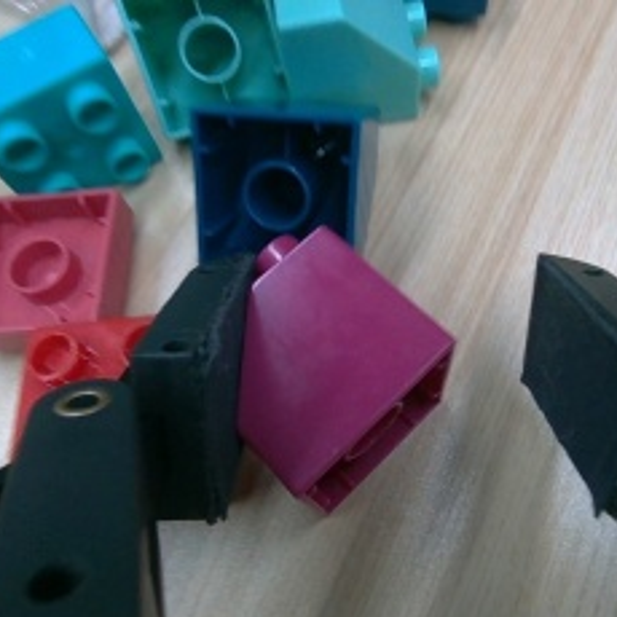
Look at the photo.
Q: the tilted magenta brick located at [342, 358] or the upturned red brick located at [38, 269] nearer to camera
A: tilted magenta brick
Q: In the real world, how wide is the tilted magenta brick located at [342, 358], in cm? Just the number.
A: 3.2
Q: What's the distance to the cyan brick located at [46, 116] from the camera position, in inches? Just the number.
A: 4.5
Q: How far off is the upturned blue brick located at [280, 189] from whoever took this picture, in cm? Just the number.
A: 11.4
